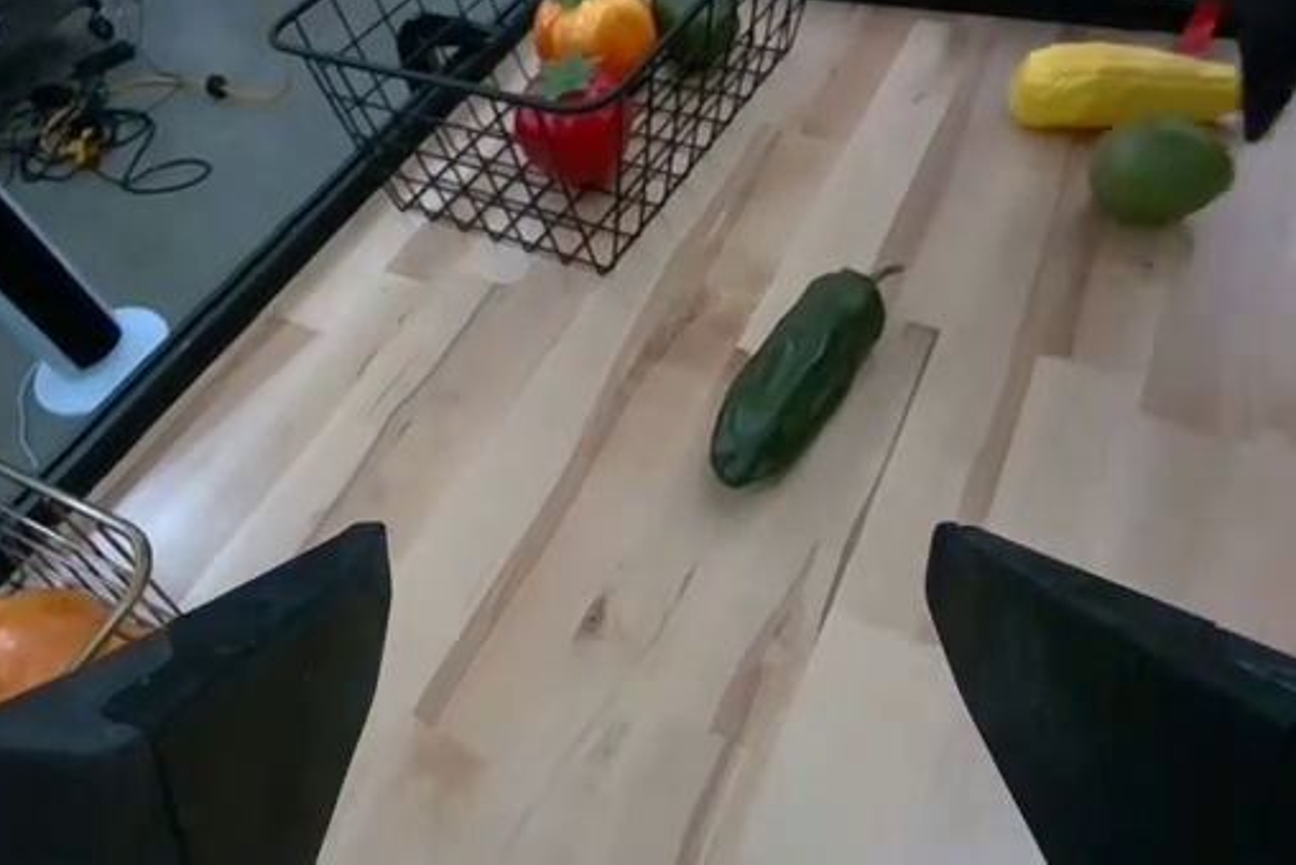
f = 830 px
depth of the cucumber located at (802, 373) 357mm
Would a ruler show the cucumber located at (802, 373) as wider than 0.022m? yes
